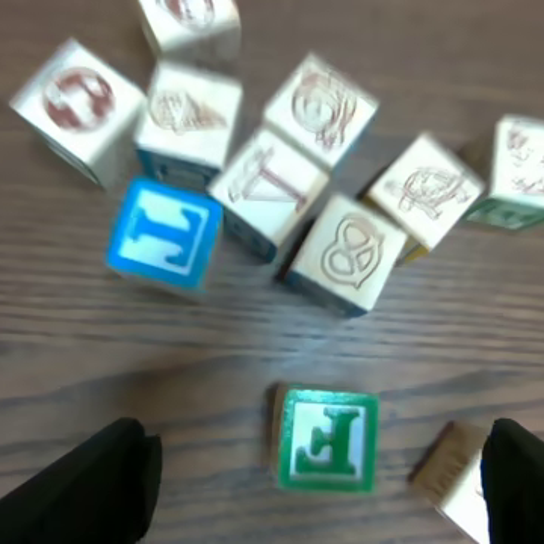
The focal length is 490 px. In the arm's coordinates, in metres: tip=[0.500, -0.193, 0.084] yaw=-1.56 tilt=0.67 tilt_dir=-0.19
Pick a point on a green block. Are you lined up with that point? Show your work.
Green block: pixel (327, 440)
Going straight down, the gripper lands at: (269, 415)
Gap right in the picture ≈ 0.017 m
Gap up in the picture ≈ -0.007 m
Picture right, in the arm's axes = (cos(yaw), sin(yaw)) = (cos(-1.56), sin(-1.56)) = (0.011, -1.000)
Picture up, in the arm's axes = (-sin(yaw), cos(yaw)) = (1.000, 0.011)
Move = gap right × picture right + gap up × picture up = 0.017 × (0.011, -1.000) + (-0.007) × (1.000, 0.011) = (-0.007, -0.017) m
New position = tip + move = (0.500, -0.193) + (-0.007, -0.017) = (0.493, -0.210) m
Distance to move = √((-0.007)² + (-0.017)²) = 0.018 m
Lined up (within 0.02 m)? 0.018 < 0.02, so yes
